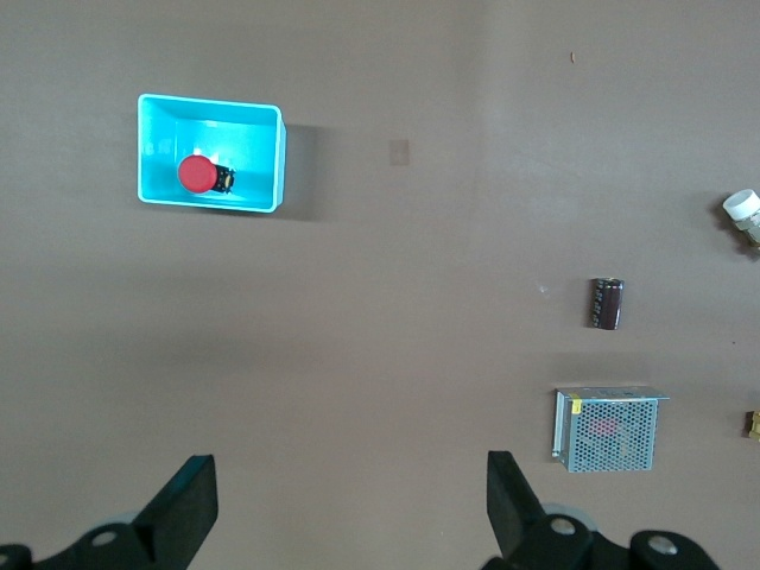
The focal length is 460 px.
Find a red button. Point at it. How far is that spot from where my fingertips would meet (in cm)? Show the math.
Where the fingertips would meet: pixel (354, 464), depth ~ 16.4 cm
Red button: pixel (196, 169), depth ~ 46.4 cm
Ahead = object depth - fingertip depth = 46.4 - 16.4 = 30.0 cm
Right of the fingertips ~ -17.9 cm
Down from the fingertips ~ -18.5 cm
Distance = sqrt(ahead**2 + right**2 + down**2) = sqrt(30.0**2 + (-17.9)**2 + (-18.5)**2) = 39.5 cm
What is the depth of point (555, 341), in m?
0.591
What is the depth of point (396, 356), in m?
0.588
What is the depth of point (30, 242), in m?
0.549
